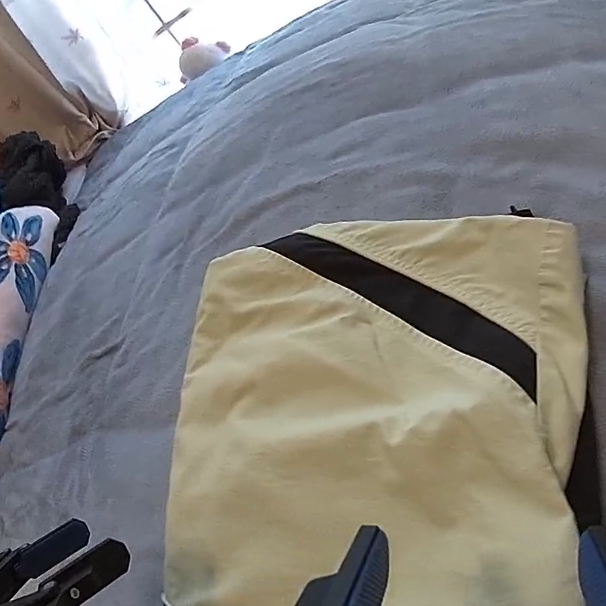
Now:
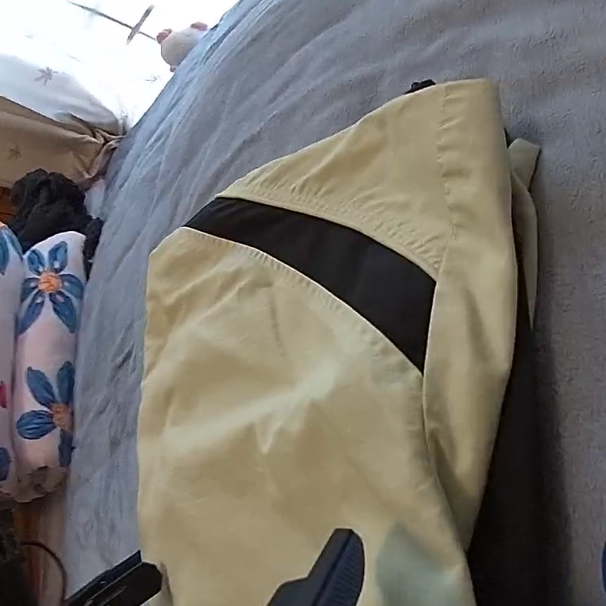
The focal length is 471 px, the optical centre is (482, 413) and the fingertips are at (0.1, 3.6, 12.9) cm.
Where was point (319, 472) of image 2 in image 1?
[447, 462]
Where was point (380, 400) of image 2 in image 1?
[516, 415]
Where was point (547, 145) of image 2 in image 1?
[594, 277]
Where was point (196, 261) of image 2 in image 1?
[278, 282]
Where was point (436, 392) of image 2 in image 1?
[545, 418]
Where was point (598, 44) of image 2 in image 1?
out of view
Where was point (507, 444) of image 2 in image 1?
[581, 455]
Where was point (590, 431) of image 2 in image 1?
out of view
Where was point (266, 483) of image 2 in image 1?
[383, 470]
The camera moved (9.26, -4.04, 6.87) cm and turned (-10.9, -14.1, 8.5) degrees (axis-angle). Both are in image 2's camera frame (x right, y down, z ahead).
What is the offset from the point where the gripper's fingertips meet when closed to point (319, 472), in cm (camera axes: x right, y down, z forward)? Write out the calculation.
In image 1: (447, 462)
Lens distortion: small
Without the rotation = (447, 462) rotated by (10.9, 14.1, -8.5) degrees = (565, 368)
Parallax in x = 565 - 319 = 246 px
Pixels from centre = 565 - 482 = 83 px
Depth = (focal length * move right - pixels from centre * move ahead) / parallax = (471 * 9.26 - 83 * 6.87) / 246 = (4361.46 - 570.21) / 246 = 3791.25 / 246 = 15.4 cm
Right of the camera ~ -5.6 cm
Down from the camera ~ 2.0 cm
From the fingertips = (right, down, depth) - fingertips = (-5.6, 2.0, 15.4) - (0.1, 3.6, 12.9) = (-5.7, -1.6, 2.5) cm
Between the fingers? no
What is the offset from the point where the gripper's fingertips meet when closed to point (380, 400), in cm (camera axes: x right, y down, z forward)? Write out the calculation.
In image 1: (516, 415)
Lens distortion: small
Without the rotation = (516, 415) rotated by (10.9, 14.1, -8.5) degrees = (632, 308)
Parallax in x = 632 - 380 = 252 px
Pixels from centre = 632 - 482 = 150 px
Depth = (focal length * move right - pixels from centre * move ahead) / parallax = (471 * 9.26 - 150 * 6.87) / 252 = (4361.46 - 1030.5) / 252 = 3330.96 / 252 = 13.2 cm
Right of the camera = (x - centre x) * depth / focal length = (380 - 482) * 13.2 / 471 = -2.9 cm
Down from the camera = (y - centre y) * depth / focal length = (400 - 413) * 13.2 / 471 = -0.4 cm
From the fingertips = (right, down, depth) - fingertips = (-2.9, -0.4, 13.2) - (0.1, 3.6, 12.9) = (-3.0, -4.0, 0.3) cm
Between the fingers? no
